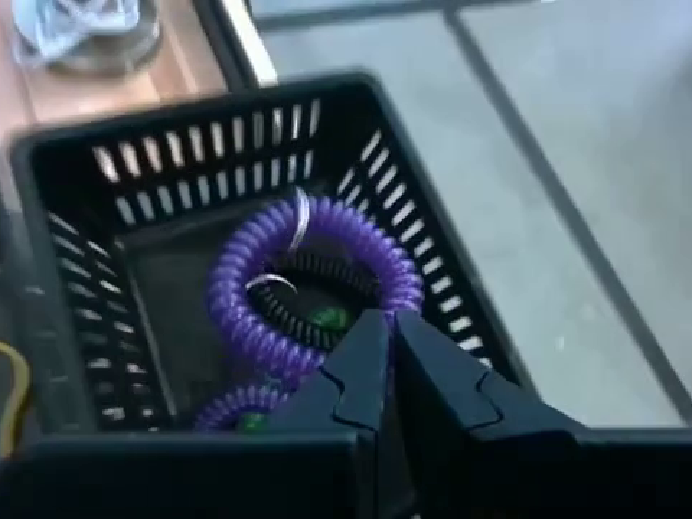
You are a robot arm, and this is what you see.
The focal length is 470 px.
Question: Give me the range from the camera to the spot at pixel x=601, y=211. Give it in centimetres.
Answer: Roughly 153.1 cm.

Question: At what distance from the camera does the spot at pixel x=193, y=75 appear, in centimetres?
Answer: 36.6 cm.

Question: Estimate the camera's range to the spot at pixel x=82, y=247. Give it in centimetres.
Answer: Roughly 13.9 cm from the viewpoint.

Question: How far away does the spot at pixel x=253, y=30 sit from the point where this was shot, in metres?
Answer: Roughly 0.382 m.

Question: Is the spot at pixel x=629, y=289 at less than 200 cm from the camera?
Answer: Yes.

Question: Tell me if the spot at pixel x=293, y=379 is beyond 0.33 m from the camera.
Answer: No.

